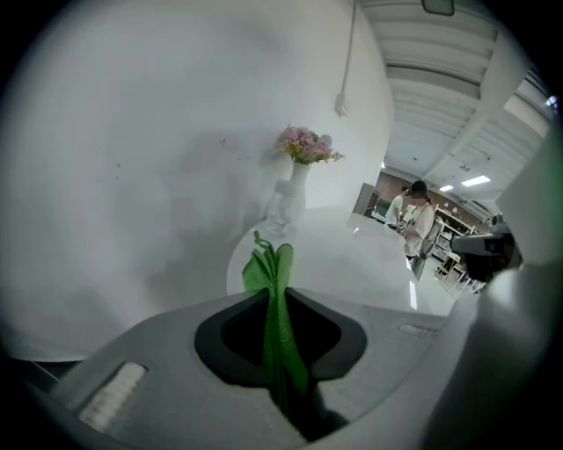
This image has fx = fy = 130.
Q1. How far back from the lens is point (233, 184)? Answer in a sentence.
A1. The distance between the camera and point (233, 184) comes out to 0.368 m.

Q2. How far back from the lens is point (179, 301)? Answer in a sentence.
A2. The distance between the camera and point (179, 301) comes out to 0.377 m.

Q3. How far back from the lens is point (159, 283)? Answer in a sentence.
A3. The distance between the camera and point (159, 283) comes out to 0.311 m.

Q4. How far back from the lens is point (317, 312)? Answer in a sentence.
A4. The distance between the camera and point (317, 312) comes out to 0.066 m.

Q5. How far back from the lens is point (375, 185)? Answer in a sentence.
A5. The distance between the camera and point (375, 185) comes out to 1.945 m.

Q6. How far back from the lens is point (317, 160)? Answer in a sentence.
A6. The distance between the camera and point (317, 160) comes out to 0.374 m.

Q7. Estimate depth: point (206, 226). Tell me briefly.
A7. Point (206, 226) is at a depth of 0.364 m.

